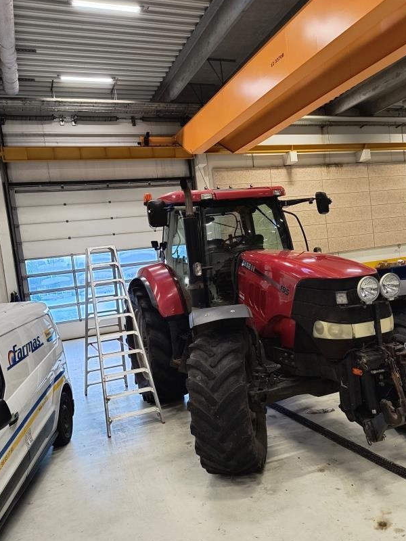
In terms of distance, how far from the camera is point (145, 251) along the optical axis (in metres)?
10.2

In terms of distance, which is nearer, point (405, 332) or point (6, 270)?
point (405, 332)

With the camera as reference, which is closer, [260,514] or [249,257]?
[260,514]

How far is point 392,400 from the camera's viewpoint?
2537 millimetres

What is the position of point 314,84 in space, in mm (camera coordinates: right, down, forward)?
(1669, -2770, 6356)

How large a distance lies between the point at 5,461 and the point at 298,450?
6.35ft

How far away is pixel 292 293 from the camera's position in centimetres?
281

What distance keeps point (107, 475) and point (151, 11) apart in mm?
5818

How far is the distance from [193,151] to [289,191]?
11.6ft

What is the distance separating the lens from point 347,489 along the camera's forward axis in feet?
8.08

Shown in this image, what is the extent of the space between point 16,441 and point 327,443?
2128 millimetres

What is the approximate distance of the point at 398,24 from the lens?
4.97 meters

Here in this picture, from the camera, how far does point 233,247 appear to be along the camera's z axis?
3.70 m

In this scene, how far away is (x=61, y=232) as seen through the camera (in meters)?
9.41

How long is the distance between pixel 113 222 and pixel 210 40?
458cm

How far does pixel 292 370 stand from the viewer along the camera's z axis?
2.87 metres

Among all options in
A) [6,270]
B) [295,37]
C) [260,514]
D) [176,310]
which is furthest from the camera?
[6,270]

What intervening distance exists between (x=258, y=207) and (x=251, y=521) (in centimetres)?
254

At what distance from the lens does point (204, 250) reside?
11.8 ft

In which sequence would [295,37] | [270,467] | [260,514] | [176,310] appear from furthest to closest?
[295,37] > [176,310] > [270,467] > [260,514]

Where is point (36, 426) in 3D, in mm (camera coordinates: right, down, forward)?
(-1152, 1079, 2927)

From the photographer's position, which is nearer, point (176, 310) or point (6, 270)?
point (176, 310)

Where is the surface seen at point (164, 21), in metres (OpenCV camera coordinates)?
(-0.55, -3.61, 6.28)
